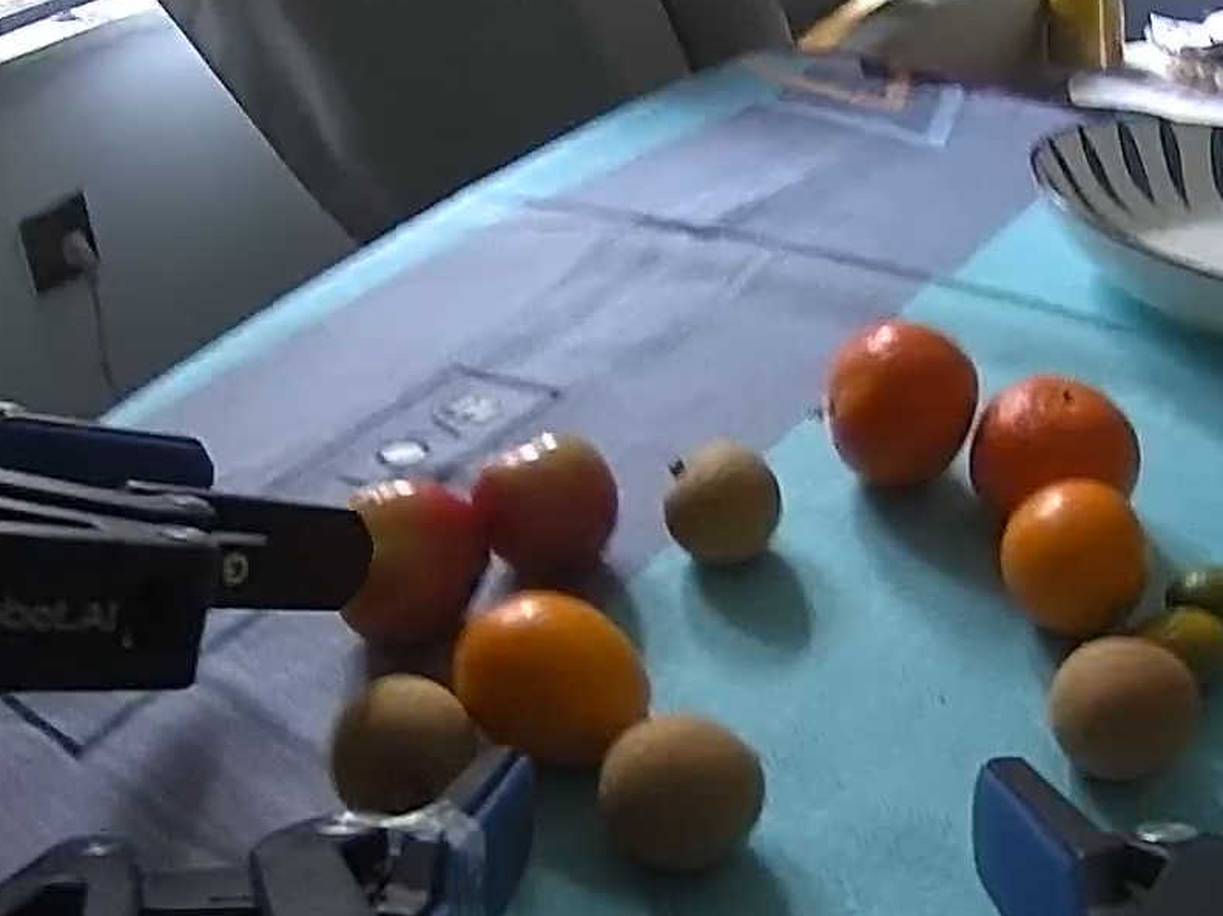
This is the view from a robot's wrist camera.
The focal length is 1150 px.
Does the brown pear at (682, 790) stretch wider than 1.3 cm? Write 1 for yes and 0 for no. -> 1
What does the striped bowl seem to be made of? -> It looks like glazed ceramic.
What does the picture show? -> Several round fruits lie on a grey and turquoise tabletop, with dark gripper parts in the foreground and a bowl at the right.
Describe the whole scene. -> A table with a grey and turquoise covering holds orange, red-and-yellow and tan round fruits, with small green ones at the right edge. Dark robot gripper parts with blue tips reach in from the left and bottom, and a white bowl with dark stripes sits at the upper right. Behind the table are a pale wall with a plugged-in socket and some dark grey material.
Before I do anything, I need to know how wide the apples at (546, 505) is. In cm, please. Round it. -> 3 cm.
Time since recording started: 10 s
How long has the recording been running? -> It has been running for 10 s.
